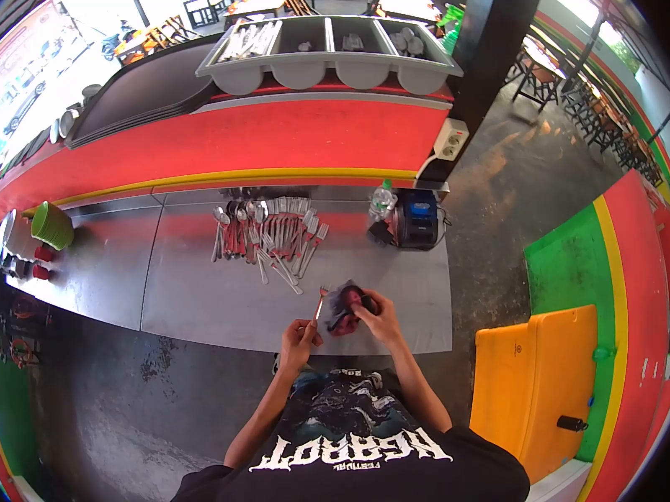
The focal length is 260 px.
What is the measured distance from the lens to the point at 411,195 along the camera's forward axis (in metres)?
0.736

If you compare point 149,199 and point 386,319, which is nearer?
point 386,319

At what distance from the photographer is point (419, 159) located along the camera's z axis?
0.675 metres

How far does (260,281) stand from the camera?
28.46 inches

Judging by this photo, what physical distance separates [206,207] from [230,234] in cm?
16.9

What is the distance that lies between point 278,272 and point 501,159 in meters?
2.384

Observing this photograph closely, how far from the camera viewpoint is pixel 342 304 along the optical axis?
0.513 metres

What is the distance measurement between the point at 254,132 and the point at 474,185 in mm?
1875

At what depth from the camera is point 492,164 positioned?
194.2 cm

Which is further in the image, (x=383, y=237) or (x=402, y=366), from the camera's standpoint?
(x=383, y=237)

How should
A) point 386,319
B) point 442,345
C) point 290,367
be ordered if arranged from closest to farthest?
1. point 290,367
2. point 386,319
3. point 442,345

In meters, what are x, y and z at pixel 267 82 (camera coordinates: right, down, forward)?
(-0.125, -0.327, 0.407)

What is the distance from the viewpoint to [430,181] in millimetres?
747

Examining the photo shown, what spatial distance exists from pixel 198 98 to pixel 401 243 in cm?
65.5

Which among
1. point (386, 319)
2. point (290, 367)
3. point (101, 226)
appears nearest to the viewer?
point (290, 367)

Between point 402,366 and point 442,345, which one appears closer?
point 402,366

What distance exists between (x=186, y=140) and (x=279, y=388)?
0.641 meters

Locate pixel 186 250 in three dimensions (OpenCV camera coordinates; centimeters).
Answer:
(-49.2, -0.2, 75.0)

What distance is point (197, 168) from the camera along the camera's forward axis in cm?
66.5

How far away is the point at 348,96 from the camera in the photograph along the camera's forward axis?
1.520 feet

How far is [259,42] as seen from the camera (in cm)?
37.2

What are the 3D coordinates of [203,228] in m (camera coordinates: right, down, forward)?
(-0.432, -0.076, 0.764)

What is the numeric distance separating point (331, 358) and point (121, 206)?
1.327 meters
